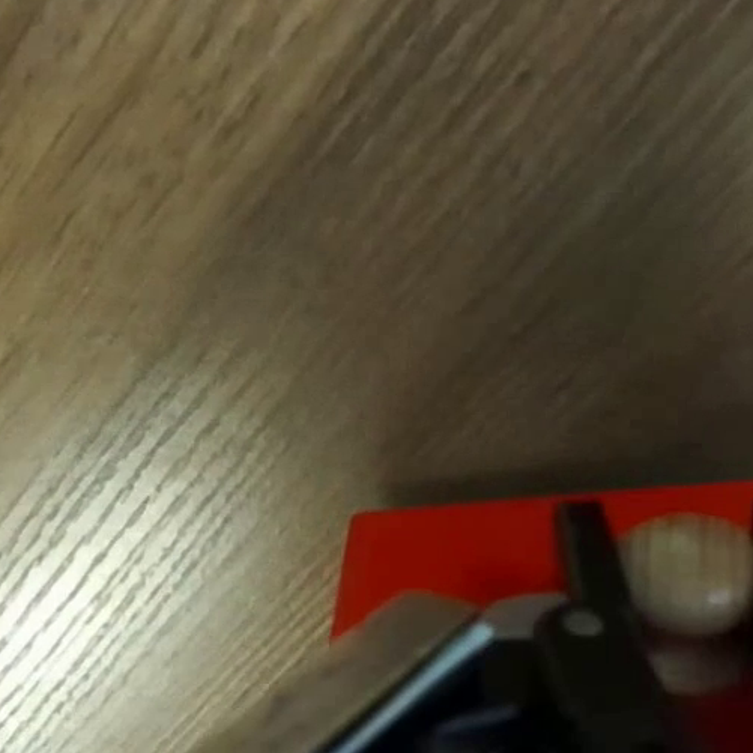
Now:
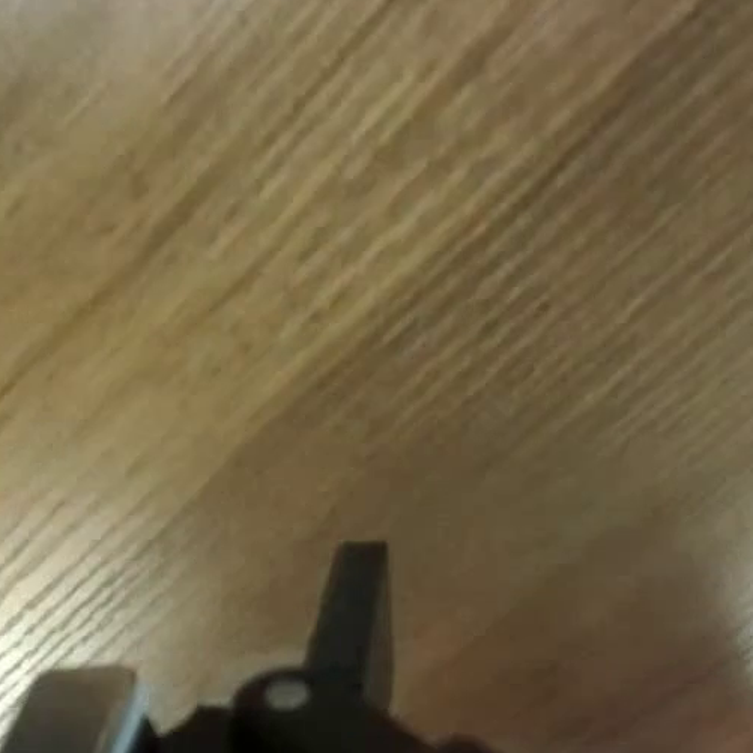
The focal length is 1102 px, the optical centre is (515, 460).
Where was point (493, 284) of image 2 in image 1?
[452, 55]
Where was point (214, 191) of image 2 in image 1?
out of view
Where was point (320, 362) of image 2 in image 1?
[247, 191]
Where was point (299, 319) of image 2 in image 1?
[209, 136]
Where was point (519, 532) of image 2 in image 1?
[533, 381]
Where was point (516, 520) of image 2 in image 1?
[527, 366]
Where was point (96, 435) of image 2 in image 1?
out of view
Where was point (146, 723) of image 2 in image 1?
on the gripper
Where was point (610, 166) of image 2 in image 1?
out of view
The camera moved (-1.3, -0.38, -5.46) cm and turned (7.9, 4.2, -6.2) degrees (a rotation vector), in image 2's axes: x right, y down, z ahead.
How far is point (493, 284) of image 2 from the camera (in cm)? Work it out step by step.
Match in image 1: (452, 55)
Lens distortion: small
Without the rotation = (452, 55) rotated by (-7.9, -4.2, 6.2) degrees = (409, 210)
Parallax in x = 409 - 493 = -84 px
Pixels from centre = 409 - 515 = -106 px
Depth = (focal length × move right - pixels from centre × move ahead) / parallax = (1102 × (-1.3) - (-106) × (-5.46)) / (-84) = (-1432.6 - 578.76) / (-84) = -2011.36 / (-84) = 23.9 cm
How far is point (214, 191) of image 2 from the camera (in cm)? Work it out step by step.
Match in image 1: out of view, so can't triangulate
Depth ≈ 23.0 cm
